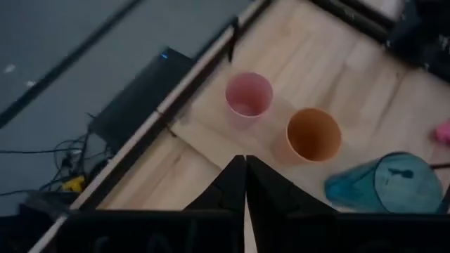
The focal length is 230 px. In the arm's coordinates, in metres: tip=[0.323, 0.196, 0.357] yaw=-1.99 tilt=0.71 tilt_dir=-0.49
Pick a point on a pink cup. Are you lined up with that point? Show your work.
Pink cup: pixel (247, 95)
Spot straight below the gripper: (222, 202)
Gap right in the picture ≈ 0.045 m
Gap up in the picture ≈ 0.194 m
Picture right, in the arm's axes = (cos(yaw), sin(yaw)) = (cos(-1.99), sin(-1.99)) = (-0.407, -0.913)
Picture up, in the arm's axes = (-sin(yaw), cos(yaw)) = (0.913, -0.407)
Move = gap right × picture right + gap up × picture up = 0.045 × (-0.407, -0.913) + 0.194 × (0.913, -0.407) = (0.159, -0.120) m
Target = tip + move = (0.323, 0.196) + (0.159, -0.120) = (0.482, 0.076) m
Length of the move = √(0.159² + (-0.120)²) = 0.199 m
Lined up (within 0.02 m)? 0.199 ≥ 0.02, so no
